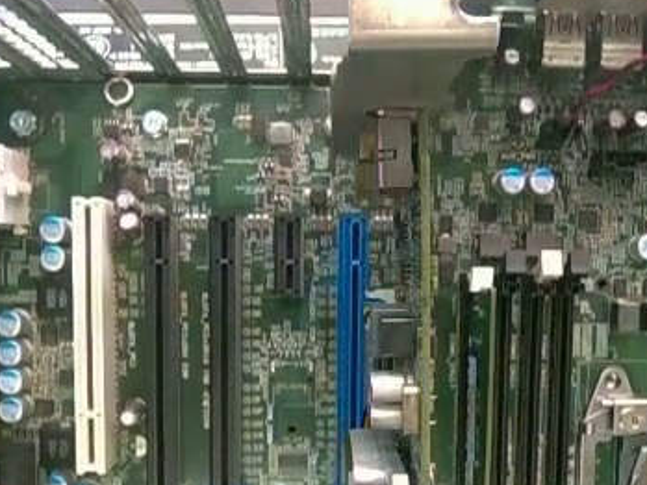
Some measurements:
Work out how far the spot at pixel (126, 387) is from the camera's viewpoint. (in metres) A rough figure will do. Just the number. 0.24
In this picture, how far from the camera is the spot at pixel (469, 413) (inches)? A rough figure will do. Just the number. 9
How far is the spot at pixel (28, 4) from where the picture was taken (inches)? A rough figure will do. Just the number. 7
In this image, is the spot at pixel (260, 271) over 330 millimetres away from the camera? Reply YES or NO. NO
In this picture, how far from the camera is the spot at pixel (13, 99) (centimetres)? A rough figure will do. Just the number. 24
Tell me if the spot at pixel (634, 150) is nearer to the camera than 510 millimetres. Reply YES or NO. YES
